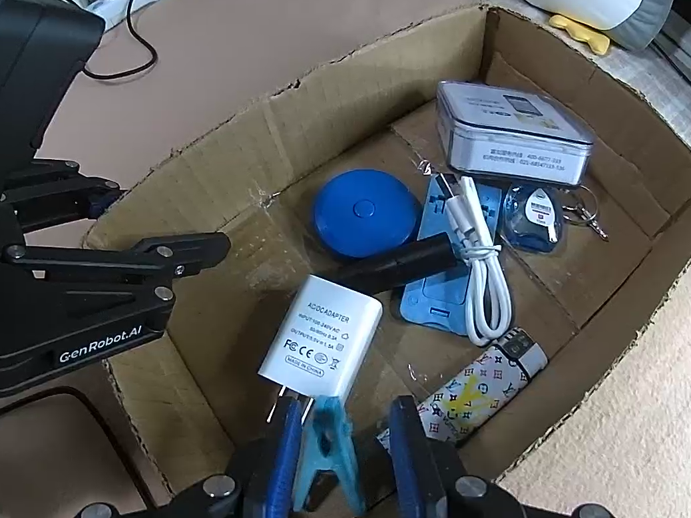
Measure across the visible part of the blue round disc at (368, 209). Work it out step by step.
True size: about 5.0 cm
Edges: (315, 227), (413, 196)
Size in pixels = sqrt((413 - 315)^2 + (227 - 196)^2) = 103 px
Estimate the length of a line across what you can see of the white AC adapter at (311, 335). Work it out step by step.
True size: about 3.5 cm
Edges: (282, 323), (363, 357)
Size in pixels = sqrt((363 - 282)^2 + (357 - 323)^2) = 88 px
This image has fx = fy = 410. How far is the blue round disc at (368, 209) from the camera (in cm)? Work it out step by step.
Depth = focal length * true size / size in pixels = 410 * 5.0 / 103 = 19.9 cm
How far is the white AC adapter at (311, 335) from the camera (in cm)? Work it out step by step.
Depth = focal length * true size / size in pixels = 410 * 3.5 / 88 = 16.3 cm
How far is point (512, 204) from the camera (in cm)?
18.3
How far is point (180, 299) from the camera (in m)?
0.201
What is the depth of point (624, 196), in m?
0.187
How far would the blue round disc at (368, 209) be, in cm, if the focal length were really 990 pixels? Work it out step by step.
Depth = focal length * true size / size in pixels = 990 * 5.0 / 103 = 48.1 cm
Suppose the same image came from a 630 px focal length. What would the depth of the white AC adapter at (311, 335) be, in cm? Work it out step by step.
Depth = focal length * true size / size in pixels = 630 * 3.5 / 88 = 25.1 cm
